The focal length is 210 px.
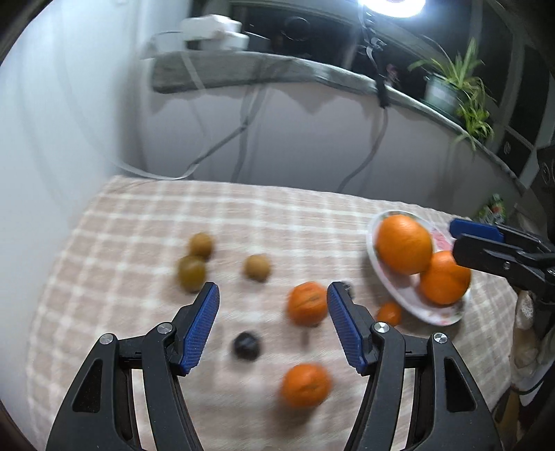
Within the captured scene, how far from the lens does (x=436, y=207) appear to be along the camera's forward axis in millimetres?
570

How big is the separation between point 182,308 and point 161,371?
0.137 ft

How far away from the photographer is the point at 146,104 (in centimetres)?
32.1

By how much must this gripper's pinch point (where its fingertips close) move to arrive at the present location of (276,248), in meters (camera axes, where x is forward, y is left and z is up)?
(0.107, -0.004, 0.014)

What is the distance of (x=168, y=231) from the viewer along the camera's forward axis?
0.23 metres

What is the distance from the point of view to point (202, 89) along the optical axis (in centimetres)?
31.9

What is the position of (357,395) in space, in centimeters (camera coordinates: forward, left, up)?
(13.1, -7.2, -14.3)

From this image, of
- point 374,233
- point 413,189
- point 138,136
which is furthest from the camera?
point 413,189

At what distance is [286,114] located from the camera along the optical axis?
0.37 meters

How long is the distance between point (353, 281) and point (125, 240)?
0.27 metres

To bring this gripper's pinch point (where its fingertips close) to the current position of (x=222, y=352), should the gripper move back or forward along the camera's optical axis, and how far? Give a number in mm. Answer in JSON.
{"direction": "forward", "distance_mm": 20}

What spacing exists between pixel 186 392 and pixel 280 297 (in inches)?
4.90

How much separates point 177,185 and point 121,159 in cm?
17.4

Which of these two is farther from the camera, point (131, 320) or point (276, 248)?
point (276, 248)

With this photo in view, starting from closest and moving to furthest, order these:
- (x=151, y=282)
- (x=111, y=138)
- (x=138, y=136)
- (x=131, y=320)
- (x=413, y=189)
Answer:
(x=131, y=320) < (x=151, y=282) < (x=111, y=138) < (x=138, y=136) < (x=413, y=189)

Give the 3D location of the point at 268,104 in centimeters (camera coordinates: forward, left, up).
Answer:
(35.6, 1.0, 24.0)

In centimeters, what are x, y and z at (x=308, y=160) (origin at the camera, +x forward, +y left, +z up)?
(45.1, -7.7, 15.4)

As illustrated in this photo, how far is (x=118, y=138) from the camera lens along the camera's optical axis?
293 millimetres

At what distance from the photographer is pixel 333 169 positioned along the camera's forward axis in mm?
470

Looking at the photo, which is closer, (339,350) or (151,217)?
(339,350)

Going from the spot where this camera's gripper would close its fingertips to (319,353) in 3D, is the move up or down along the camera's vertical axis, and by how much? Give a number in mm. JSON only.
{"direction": "down", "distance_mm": 74}

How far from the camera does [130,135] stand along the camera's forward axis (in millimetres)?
336

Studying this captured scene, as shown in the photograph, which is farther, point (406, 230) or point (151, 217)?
point (151, 217)

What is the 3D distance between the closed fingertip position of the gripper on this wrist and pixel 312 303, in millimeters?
53

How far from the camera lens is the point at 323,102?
0.35m

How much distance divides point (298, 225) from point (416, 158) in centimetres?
42.4

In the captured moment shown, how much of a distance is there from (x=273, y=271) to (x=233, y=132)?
311 millimetres
